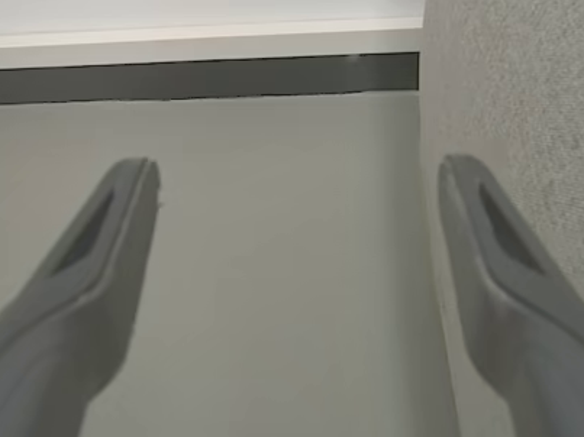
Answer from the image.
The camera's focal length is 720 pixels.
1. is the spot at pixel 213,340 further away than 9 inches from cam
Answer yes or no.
yes
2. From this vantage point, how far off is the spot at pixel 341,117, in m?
I'd say 0.565 metres.
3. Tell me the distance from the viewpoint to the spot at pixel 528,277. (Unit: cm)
Approximately 8.2 centimetres.
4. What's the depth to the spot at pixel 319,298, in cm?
Estimated at 47.0 centimetres.
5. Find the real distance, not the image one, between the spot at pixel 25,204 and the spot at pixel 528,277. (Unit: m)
0.514 metres or so.
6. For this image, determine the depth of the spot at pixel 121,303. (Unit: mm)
That's 92 millimetres.
